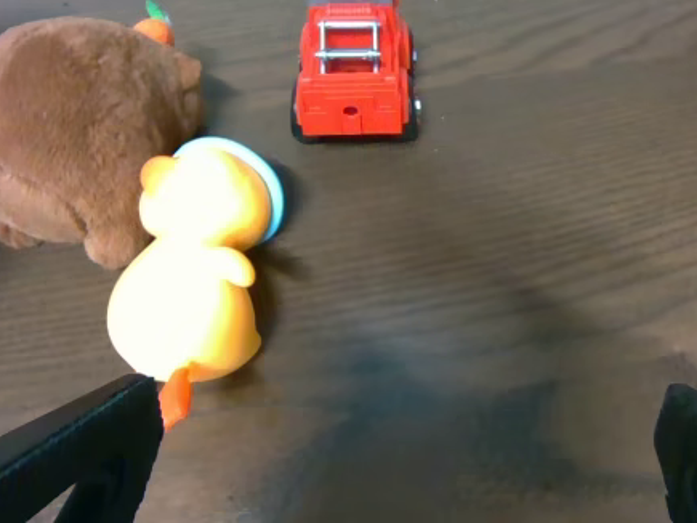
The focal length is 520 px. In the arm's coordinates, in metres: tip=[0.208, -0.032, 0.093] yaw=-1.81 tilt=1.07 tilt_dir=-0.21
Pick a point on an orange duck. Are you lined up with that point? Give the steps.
Orange duck: at (194, 273)
Where the gripper would land if lowered vertically: (412, 514)
Gap right in the picture ≈ -0.077 m
Gap up in the picture ≈ 0.069 m
Picture right, in the arm's axes = (cos(yaw), sin(yaw)) = (cos(-1.81), sin(-1.81)) = (-0.237, -0.972)
Picture up, in the arm's axes = (-sin(yaw), cos(yaw)) = (0.972, -0.237)
Move = gap right · picture right + gap up · picture up = -0.077 · (-0.237, -0.972) + 0.069 · (0.972, -0.237) = (0.085, 0.058) m
Goal = tip + move = (0.208, -0.032) + (0.085, 0.058) = (0.293, 0.026) m
Distance to move = √(0.085² + 0.058²) = 0.103 m
Lined up (within 0.02 m)? 0.103 ≥ 0.02, so no
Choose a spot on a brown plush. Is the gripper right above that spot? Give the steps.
Brown plush: at (61, 129)
Where the gripper would land if lowered vertically: (412, 514)
Gap right in the picture ≈ -0.133 m
Gap up in the picture ≈ 0.119 m
Picture right, in the arm's axes = (cos(yaw), sin(yaw)) = (cos(-1.81), sin(-1.81)) = (-0.237, -0.972)
Picture up, in the arm's axes = (-sin(yaw), cos(yaw)) = (0.972, -0.237)
Move = gap right · picture right + gap up · picture up = -0.133 · (-0.237, -0.972) + 0.119 · (0.972, -0.237) = (0.147, 0.101) m
Goal = tip + move = (0.208, -0.032) + (0.147, 0.101) = (0.355, 0.069) m
Distance to move = √(0.147² + 0.101²) = 0.178 m
Lined up (within 0.02 m)? 0.178 ≥ 0.02, so no
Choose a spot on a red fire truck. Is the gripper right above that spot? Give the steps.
Red fire truck: at (354, 55)
Where the gripper would land if lowered vertically: (412, 514)
Gap right in the picture ≈ -0.025 m
Gap up in the picture ≈ 0.174 m
Picture right, in the arm's axes = (cos(yaw), sin(yaw)) = (cos(-1.81), sin(-1.81)) = (-0.237, -0.972)
Picture up, in the arm's axes = (-sin(yaw), cos(yaw)) = (0.972, -0.237)
Move = gap right · picture right + gap up · picture up = -0.025 · (-0.237, -0.972) + 0.174 · (0.972, -0.237) = (0.175, -0.017) m
Goal = tip + move = (0.208, -0.032) + (0.175, -0.017) = (0.383, -0.049) m
Distance to move = √(0.175² + (-0.017)²) = 0.176 m
Lined up (within 0.02 m)? 0.176 ≥ 0.02, so no
